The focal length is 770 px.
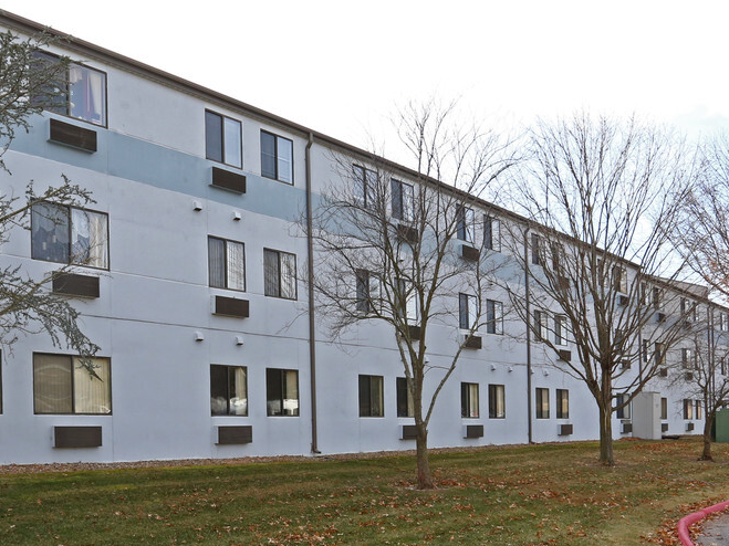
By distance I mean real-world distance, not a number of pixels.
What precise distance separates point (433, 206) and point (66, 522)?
13.9 metres

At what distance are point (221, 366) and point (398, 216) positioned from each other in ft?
23.6

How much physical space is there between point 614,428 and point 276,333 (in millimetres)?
27476

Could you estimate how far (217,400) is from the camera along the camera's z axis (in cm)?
2166

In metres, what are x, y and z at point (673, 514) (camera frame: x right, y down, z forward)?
(6.06, 4.80, 15.52)

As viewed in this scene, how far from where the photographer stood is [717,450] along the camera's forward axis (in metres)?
32.9

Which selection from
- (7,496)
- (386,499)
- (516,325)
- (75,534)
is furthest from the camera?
(516,325)

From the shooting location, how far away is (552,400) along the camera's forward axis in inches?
1523

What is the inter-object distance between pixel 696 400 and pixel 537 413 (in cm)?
2171

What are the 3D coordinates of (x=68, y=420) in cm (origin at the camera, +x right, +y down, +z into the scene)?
(-714, 354, 1767)

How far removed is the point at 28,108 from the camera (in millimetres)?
11174

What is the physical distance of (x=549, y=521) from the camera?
13845 mm

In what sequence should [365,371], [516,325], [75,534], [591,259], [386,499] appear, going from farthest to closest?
1. [516,325]
2. [365,371]
3. [591,259]
4. [386,499]
5. [75,534]

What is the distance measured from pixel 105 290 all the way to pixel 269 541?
10.0 meters

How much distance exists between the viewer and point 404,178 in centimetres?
2203

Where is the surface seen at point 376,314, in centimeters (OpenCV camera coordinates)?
(25, 96, 1753)

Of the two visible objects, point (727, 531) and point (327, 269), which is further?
point (327, 269)

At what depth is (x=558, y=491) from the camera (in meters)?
17.9

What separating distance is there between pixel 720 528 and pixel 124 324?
13917 millimetres

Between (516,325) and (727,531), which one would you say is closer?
(727,531)

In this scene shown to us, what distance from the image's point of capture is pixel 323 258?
24.9 meters

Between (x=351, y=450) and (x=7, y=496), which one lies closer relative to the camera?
(x=7, y=496)

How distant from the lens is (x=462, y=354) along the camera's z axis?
1261 inches
